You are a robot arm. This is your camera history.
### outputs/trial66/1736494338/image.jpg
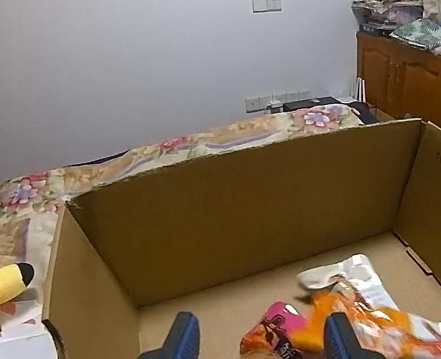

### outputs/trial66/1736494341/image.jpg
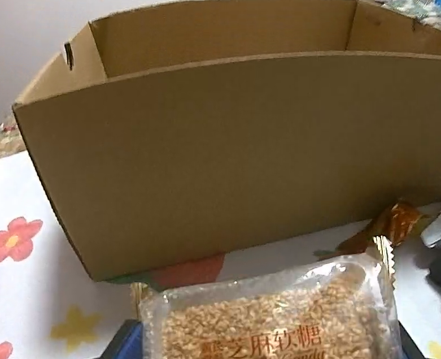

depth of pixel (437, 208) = 9.2 inches
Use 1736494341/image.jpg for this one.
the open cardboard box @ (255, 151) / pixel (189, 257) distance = 3.2 inches
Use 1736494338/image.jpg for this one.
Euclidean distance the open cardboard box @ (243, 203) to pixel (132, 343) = 5.6 inches
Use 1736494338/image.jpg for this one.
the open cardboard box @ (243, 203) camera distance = 10.6 inches
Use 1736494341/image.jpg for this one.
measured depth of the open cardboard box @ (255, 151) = 6.8 inches
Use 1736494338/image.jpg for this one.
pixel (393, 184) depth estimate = 11.7 inches
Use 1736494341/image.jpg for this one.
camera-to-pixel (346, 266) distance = 4.2 inches
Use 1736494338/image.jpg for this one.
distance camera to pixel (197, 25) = 69.8 inches
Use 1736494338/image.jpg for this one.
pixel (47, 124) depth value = 70.9 inches
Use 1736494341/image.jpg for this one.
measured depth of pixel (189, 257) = 8.3 inches
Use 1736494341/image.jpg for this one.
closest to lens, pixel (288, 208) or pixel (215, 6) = pixel (288, 208)
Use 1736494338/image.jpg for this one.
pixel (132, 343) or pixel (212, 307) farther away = pixel (212, 307)
